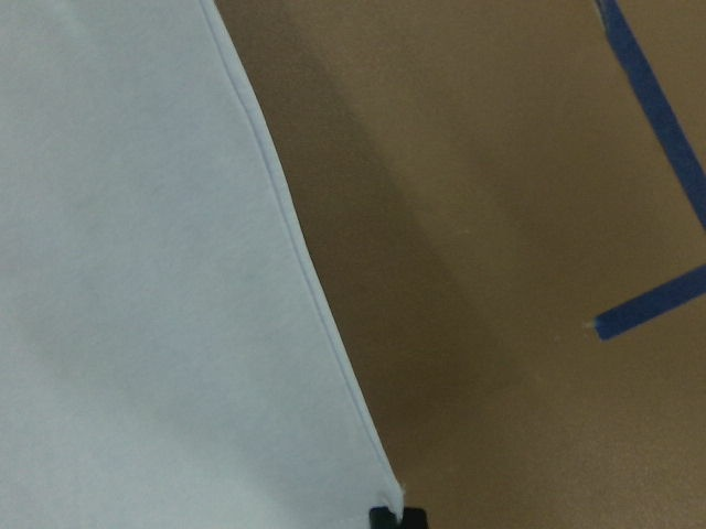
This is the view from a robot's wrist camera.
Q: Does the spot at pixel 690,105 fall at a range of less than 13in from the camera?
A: yes
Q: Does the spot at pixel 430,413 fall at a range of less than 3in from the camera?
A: no
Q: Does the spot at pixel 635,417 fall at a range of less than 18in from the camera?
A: yes
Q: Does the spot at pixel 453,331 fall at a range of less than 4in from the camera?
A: no
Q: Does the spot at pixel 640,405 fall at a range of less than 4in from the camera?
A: no
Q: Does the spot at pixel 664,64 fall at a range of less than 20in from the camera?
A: yes
